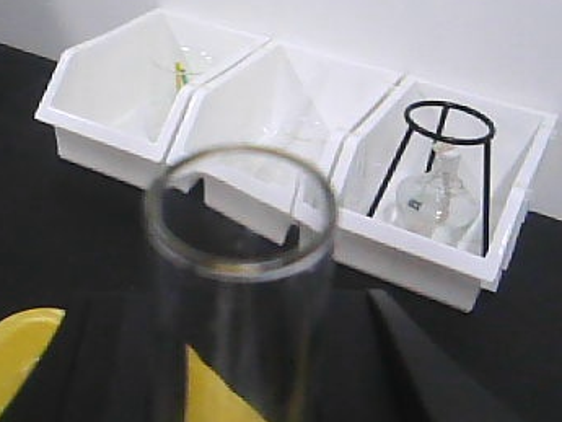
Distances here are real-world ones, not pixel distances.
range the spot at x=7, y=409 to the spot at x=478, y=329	654 mm
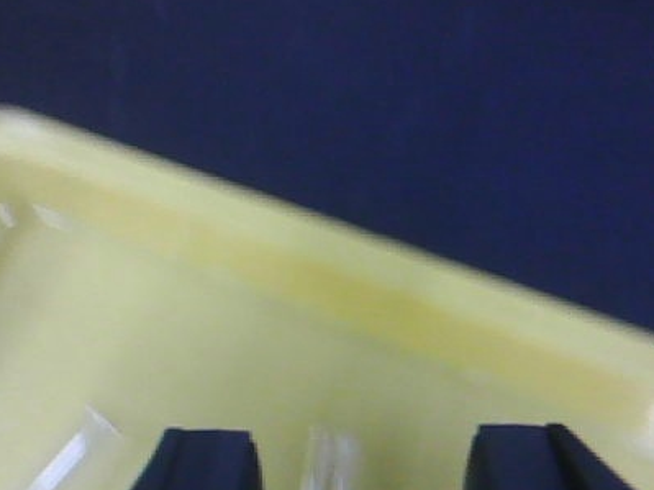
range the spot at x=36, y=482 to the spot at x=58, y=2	227 mm
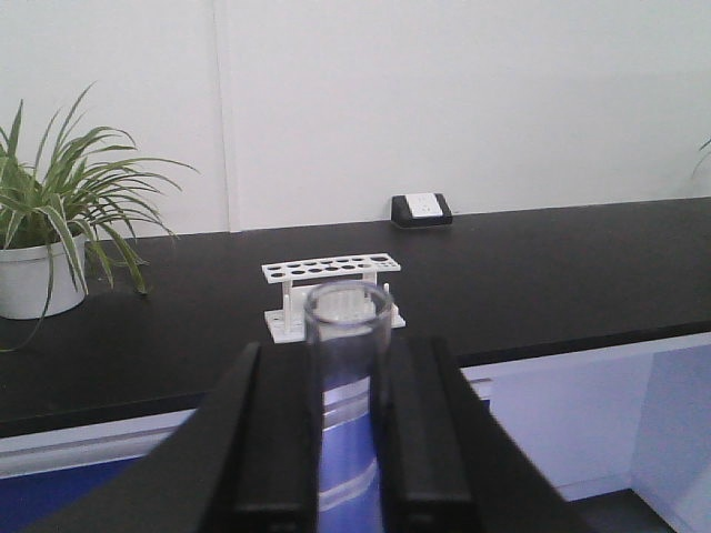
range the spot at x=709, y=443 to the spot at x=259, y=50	1460 mm
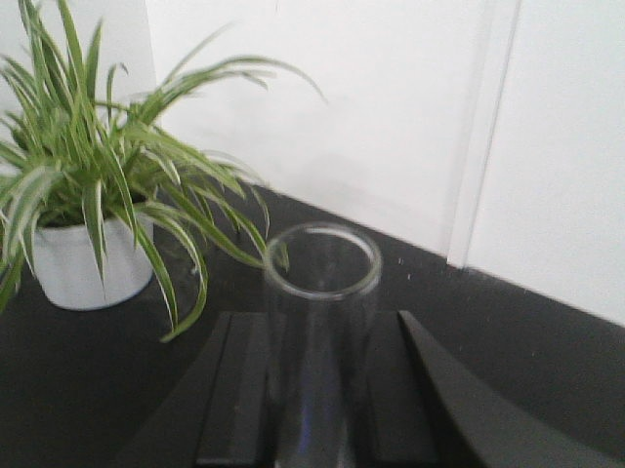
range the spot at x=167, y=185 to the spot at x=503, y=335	461 mm
